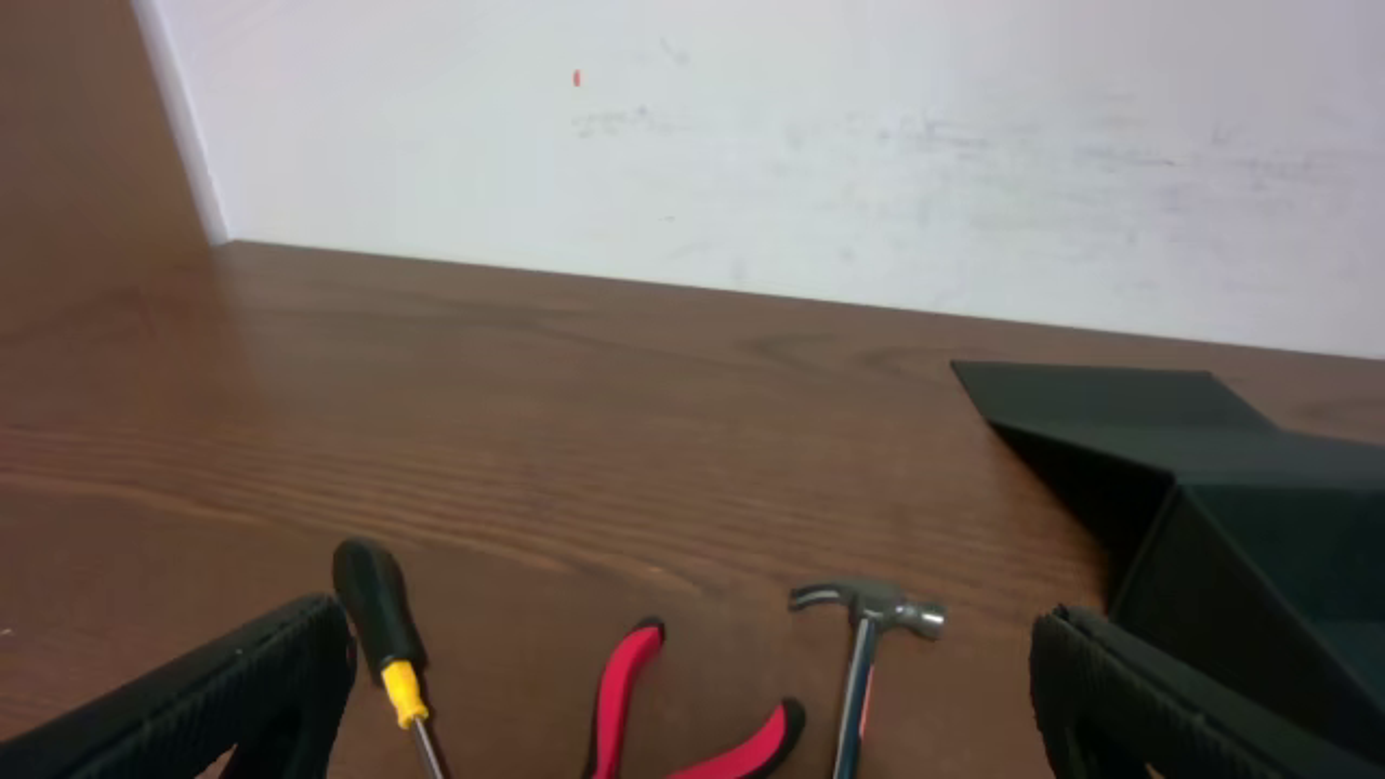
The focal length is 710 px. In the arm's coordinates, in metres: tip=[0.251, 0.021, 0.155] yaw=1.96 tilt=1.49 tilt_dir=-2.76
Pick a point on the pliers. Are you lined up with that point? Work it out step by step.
Pliers: pixel (782, 738)
Spot straight below the gripper: below the picture
Offset right in the picture ≈ 0.041 m
Offset up in the picture ≈ 0.089 m
Picture right, in the arm's axes = (cos(yaw), sin(yaw)) = (cos(1.96), sin(1.96)) = (-0.379, 0.925)
Picture up, in the arm's axes = (-sin(yaw), cos(yaw)) = (-0.925, -0.379)
Move = offset right × picture right + offset up × picture up = 0.041 × (-0.379, 0.925) + 0.089 × (-0.925, -0.379) = (-0.098, 0.004) m
New position = tip + move = (0.251, 0.021) + (-0.098, 0.004) = (0.153, 0.025) m
Distance to move = √((-0.098)² + 0.004²) = 0.098 m
Lined up (within 0.02 m)? 0.098 ≥ 0.02, so no
